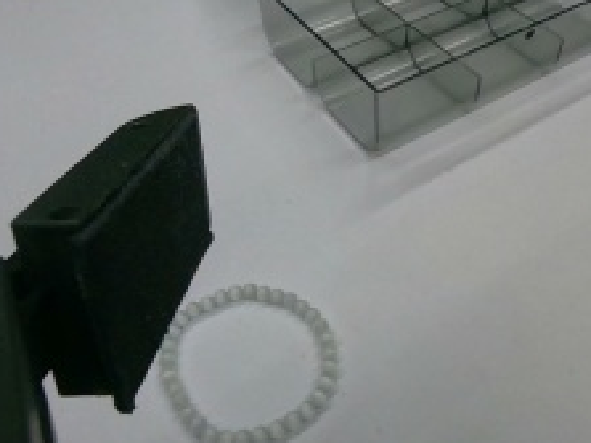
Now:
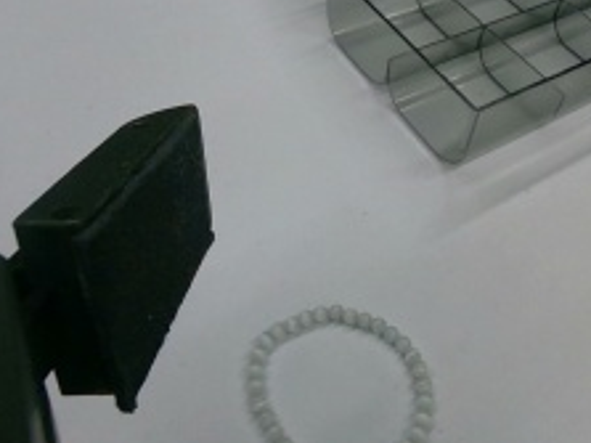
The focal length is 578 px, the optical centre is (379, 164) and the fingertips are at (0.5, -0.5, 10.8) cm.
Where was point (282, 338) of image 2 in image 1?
[196, 316]
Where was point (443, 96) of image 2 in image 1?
[360, 89]
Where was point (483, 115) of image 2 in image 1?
[385, 97]
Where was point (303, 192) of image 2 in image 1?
[231, 187]
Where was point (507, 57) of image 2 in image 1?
[437, 52]
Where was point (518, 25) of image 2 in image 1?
[446, 22]
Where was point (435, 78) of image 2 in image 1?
[350, 71]
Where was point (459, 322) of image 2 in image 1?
[371, 294]
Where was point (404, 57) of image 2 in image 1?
[325, 57]
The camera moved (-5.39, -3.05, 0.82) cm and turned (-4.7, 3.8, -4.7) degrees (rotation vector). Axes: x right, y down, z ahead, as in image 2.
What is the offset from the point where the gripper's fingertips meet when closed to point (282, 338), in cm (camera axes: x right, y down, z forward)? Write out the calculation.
In image 1: (196, 316)
Lens distortion: small
With the camera's turn undone = (196, 316) rotated by (4.7, -3.8, 4.7) degrees = (146, 252)
Disparity in x = 146 - 282 = -136 px
Pixels from centre = 146 - 379 = -233 px
Depth = (focal length × move right - pixels from centre × move ahead) / disparity = (578 × (-5.39) - (-233) × 0.82) / (-136) = (-3115.42 - (-191.06)) / (-136) = -2924.36 / (-136) = 21.5 cm
Right of the camera = (x - centre x) × depth / focal length = (282 - 379) × 21.5 / 578 = -3.6 cm
Down from the camera = (y - centre y) × depth / focal length = (338 - 164) × 21.5 / 578 = 6.5 cm
Offset = (right, down, depth) - fingertips = (-3.6, 6.5, 21.5) - (0.5, -0.5, 10.8) = (-4.1, 7.0, 10.7) cm
Between the fingers? no
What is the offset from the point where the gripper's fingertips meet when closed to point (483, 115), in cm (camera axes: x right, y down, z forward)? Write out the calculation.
In image 1: (385, 97)
Lens distortion: small
With the camera's turn undone = (385, 97) rotated by (4.7, -3.8, 4.7) degrees = (354, 47)
Disparity in x = 354 - 483 = -129 px
Pixels from centre = 354 - 379 = -25 px
Depth = (focal length × move right - pixels from centre × move ahead) / disparity = (578 × (-5.39) - (-25) × 0.82) / (-129) = (-3115.42 - (-20.5)) / (-129) = -3094.92 / (-129) = 24.0 cm
Right of the camera = (x - centre x) × depth / focal length = (483 - 379) × 24.0 / 578 = 4.3 cm
Down from the camera = (y - centre y) × depth / focal length = (115 - 164) × 24.0 / 578 = -2.0 cm
Offset = (right, down, depth) - fingertips = (4.3, -2.0, 24.0) - (0.5, -0.5, 10.8) = (3.8, -1.5, 13.2) cm
Between the fingers? no
